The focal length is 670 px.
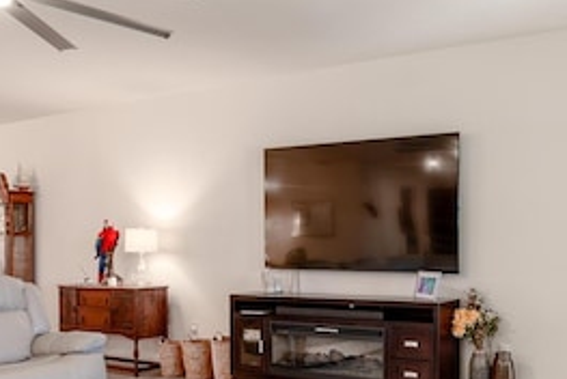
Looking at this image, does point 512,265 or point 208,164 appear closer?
point 512,265

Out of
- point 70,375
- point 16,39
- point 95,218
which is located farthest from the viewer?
point 95,218

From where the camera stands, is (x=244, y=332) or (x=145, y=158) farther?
(x=145, y=158)

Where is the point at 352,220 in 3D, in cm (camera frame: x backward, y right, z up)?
(-510, 55, -25)

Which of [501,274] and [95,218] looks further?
[95,218]

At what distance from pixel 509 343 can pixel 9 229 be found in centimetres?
556

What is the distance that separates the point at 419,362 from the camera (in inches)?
170

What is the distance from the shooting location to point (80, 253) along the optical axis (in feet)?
24.2

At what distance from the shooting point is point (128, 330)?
6265 mm

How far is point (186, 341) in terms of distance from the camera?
614cm

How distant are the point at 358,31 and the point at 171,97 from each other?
101 inches

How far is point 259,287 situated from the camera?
5.87 meters

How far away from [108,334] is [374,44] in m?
3.75

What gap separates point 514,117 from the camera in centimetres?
449

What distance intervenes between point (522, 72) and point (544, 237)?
116cm

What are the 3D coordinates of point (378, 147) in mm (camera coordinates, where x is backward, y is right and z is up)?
(-4989, 729, 309)

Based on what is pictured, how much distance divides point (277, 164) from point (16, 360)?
93.2 inches

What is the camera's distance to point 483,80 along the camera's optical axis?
4639mm

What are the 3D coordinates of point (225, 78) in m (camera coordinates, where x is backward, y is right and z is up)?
(-5.98, -0.46, 0.93)

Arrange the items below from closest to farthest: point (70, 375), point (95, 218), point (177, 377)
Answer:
point (70, 375) < point (177, 377) < point (95, 218)

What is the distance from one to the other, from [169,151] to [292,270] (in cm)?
185

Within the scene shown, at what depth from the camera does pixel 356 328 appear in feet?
15.3

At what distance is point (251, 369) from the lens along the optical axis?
5.20m
